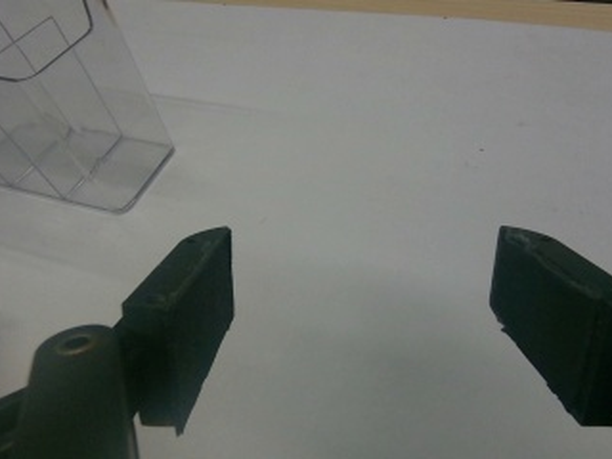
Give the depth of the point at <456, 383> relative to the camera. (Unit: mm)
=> 162 mm
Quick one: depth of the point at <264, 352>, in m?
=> 0.181 m
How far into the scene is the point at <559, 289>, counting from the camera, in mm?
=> 72 mm
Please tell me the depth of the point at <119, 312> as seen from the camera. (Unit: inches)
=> 8.0 in
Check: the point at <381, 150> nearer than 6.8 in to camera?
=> no
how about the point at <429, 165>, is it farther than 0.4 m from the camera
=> no
